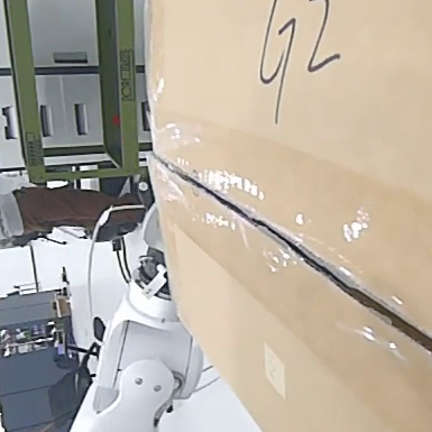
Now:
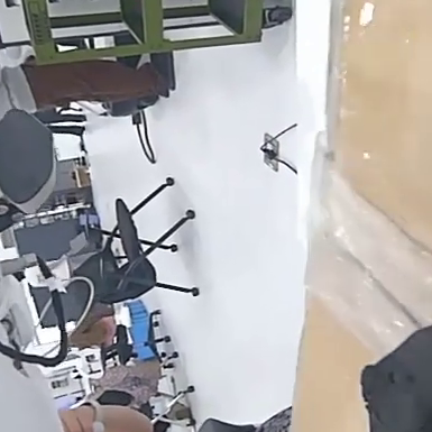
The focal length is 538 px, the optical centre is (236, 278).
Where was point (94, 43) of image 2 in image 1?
[80, 169]
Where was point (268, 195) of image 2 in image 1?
hidden
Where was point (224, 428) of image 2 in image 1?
out of view
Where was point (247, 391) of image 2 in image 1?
out of view
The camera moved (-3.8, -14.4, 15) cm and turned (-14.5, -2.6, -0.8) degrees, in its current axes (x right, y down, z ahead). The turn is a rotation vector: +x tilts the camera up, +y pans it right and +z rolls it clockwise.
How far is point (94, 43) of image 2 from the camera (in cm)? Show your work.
Same point in image 1: (80, 169)
Lens distortion: too large to triangulate
Estimated depth ≈ 165.8 cm
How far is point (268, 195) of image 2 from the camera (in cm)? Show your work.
Same point in image 1: hidden, so can't triangulate
Estimated depth ≈ 215.2 cm
